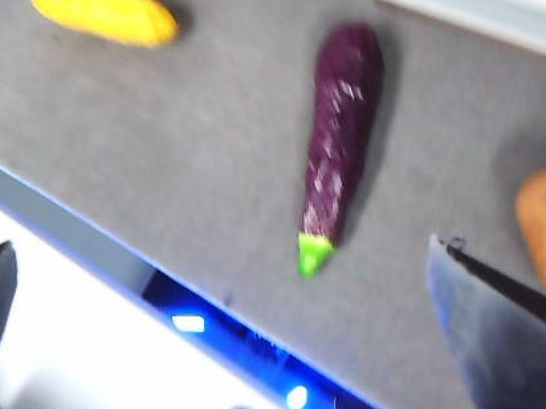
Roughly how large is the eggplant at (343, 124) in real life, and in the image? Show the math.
True size ≈ 14.9 cm
Edge pixels: (330, 253), (354, 24)
Size in pixels = sqrt((354 - 330)^2 + (253 - 24)^2) = 230 px
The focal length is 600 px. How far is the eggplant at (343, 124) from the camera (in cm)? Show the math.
Distance from the camera = focal length * true size / size in pixels = 600 * 14.9 / 230 = 38.9 cm
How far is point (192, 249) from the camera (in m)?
0.428
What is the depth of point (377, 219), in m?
0.388
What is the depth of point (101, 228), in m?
0.458
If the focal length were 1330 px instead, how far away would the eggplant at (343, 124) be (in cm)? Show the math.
Distance from the camera = focal length * true size / size in pixels = 1330 * 14.9 / 230 = 86.2 cm
